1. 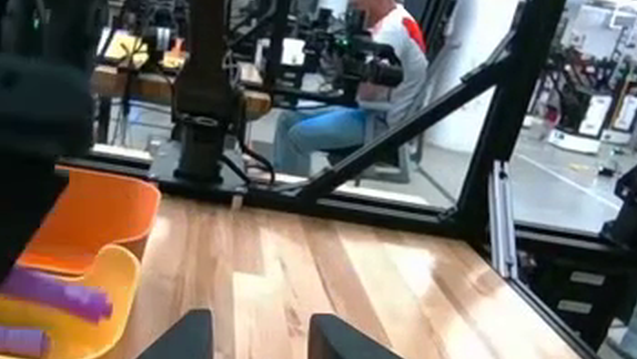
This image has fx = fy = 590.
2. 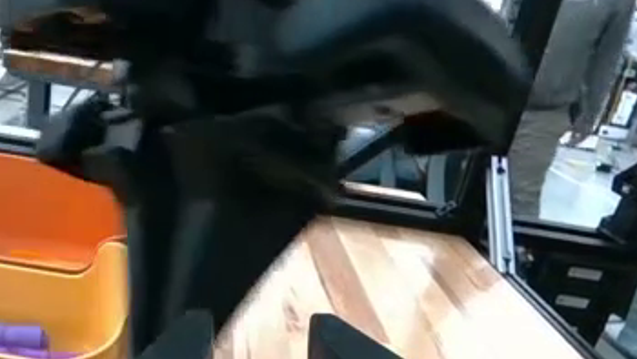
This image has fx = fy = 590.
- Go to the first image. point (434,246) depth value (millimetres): 797
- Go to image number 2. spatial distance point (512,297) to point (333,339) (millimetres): 613
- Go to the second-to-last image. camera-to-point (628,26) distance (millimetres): 4538
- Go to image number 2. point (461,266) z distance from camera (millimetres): 722
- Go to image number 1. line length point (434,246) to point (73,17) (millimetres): 613
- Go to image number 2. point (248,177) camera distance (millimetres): 188
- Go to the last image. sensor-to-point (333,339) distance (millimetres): 92
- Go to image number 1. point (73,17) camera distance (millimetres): 267
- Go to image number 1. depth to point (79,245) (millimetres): 529
